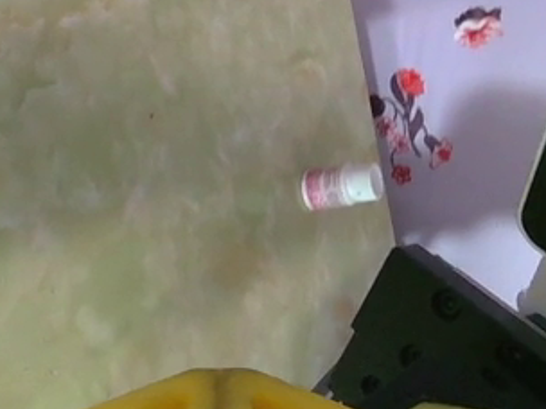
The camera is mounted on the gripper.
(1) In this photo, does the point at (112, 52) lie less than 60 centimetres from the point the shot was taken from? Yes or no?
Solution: Yes
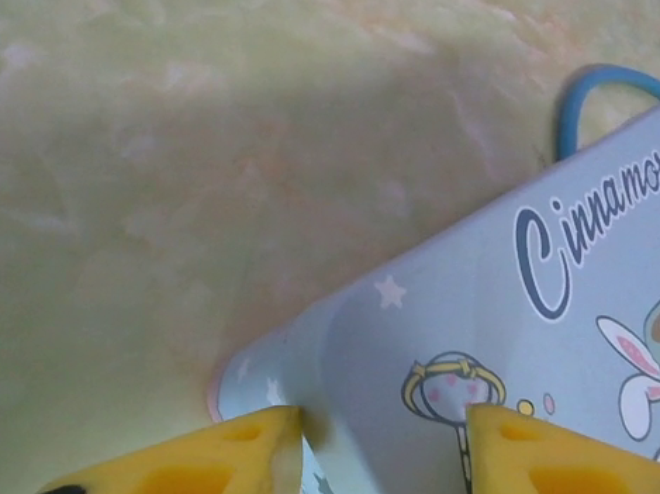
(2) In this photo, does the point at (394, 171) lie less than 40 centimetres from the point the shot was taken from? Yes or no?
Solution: Yes
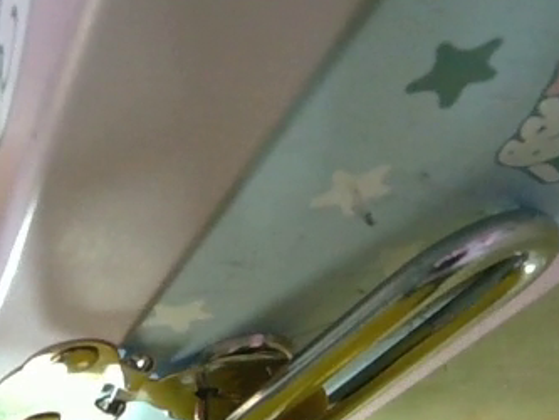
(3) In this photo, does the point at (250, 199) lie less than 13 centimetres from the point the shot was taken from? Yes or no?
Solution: Yes
